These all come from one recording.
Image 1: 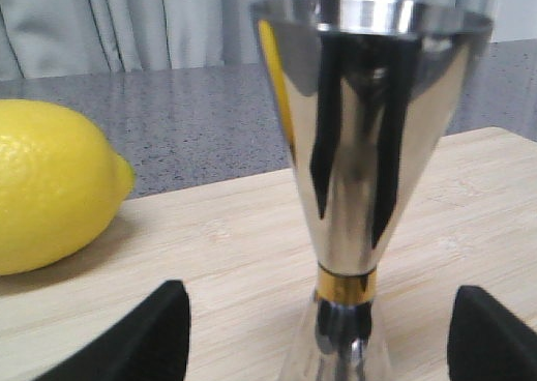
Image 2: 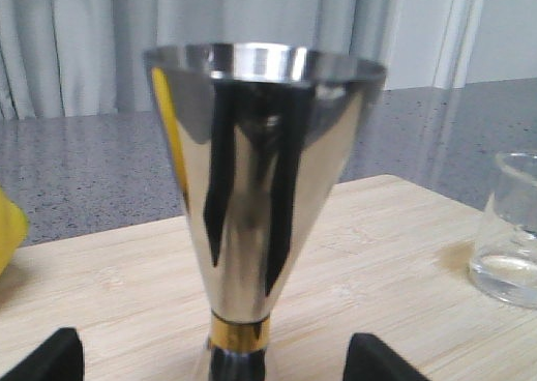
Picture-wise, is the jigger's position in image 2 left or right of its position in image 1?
Left
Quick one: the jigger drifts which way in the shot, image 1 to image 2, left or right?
Left
